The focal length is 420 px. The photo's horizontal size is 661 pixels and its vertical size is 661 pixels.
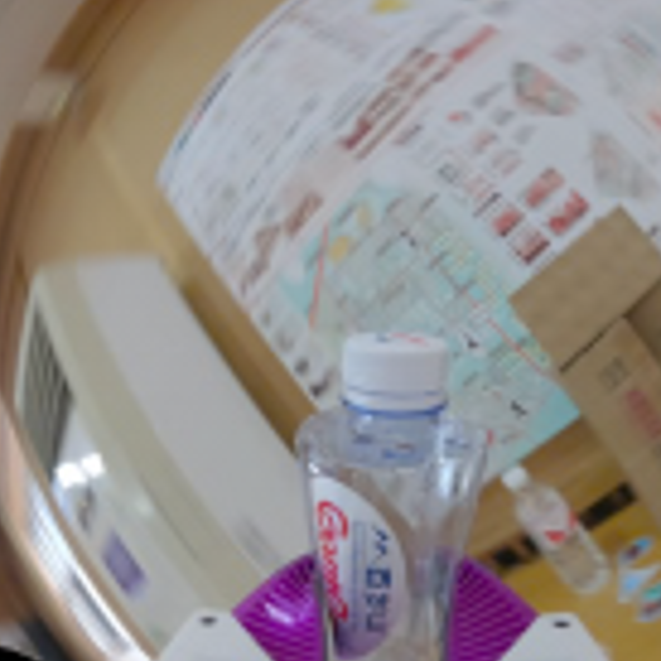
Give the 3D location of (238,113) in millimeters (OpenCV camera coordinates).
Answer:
(-245, -554, 948)

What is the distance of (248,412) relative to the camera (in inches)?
34.71

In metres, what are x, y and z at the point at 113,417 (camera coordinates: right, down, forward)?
(-0.385, 0.136, 0.656)

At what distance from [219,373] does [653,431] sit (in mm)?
821

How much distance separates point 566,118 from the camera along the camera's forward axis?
1.919ft

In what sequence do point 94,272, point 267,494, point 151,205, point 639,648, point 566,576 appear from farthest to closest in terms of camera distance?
point 151,205 > point 94,272 > point 267,494 > point 566,576 > point 639,648

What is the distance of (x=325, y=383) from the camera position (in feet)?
2.883

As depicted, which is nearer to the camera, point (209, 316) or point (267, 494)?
point (267, 494)

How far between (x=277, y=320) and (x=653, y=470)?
0.771 m

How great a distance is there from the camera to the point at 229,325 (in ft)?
3.316

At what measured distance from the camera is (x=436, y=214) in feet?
2.402

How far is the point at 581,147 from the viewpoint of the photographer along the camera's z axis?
57.9 cm

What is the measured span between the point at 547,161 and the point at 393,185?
291mm

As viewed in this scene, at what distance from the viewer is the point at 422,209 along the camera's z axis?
0.745 metres

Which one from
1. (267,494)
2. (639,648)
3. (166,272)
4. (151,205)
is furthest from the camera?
(151,205)

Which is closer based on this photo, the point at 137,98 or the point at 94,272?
the point at 94,272

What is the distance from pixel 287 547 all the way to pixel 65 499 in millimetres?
588

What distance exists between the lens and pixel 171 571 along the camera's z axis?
0.595 meters

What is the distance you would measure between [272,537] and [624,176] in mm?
882

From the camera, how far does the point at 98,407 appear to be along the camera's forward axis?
2.127ft

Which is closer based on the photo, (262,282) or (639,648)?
(639,648)

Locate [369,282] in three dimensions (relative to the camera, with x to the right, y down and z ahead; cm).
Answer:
(7.3, -9.5, 81.3)

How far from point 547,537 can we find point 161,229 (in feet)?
3.853
